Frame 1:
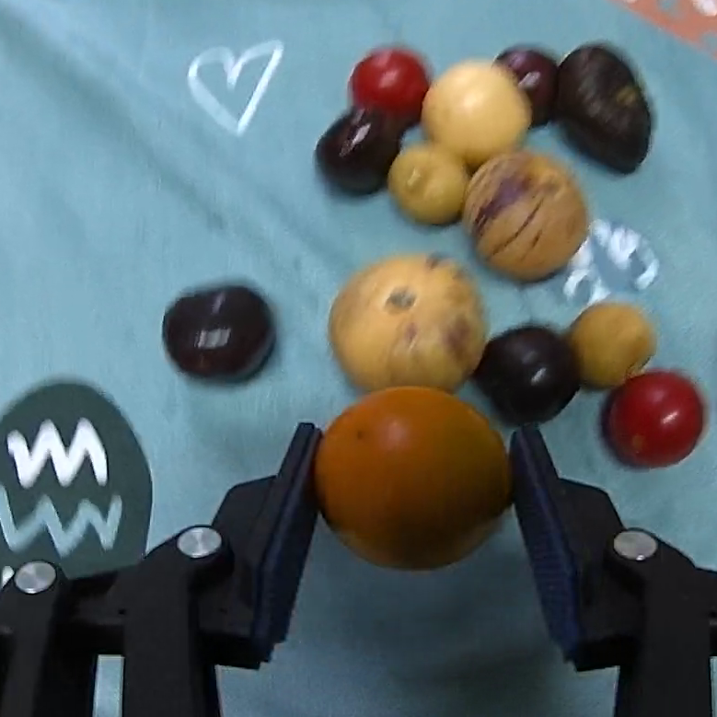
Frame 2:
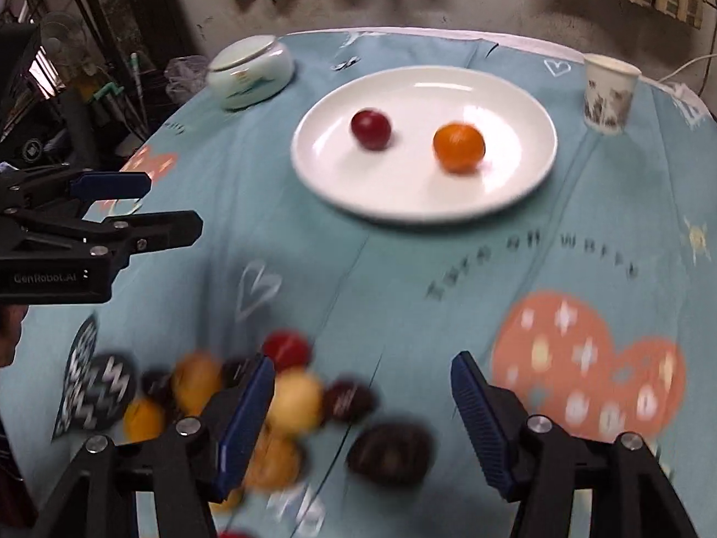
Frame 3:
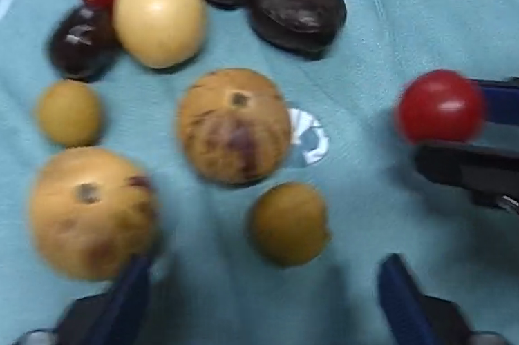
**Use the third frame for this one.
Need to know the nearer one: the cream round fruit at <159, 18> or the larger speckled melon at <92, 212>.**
The larger speckled melon

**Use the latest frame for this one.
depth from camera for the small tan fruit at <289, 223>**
13.9 cm

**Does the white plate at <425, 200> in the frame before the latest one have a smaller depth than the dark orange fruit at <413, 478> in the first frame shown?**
Nope

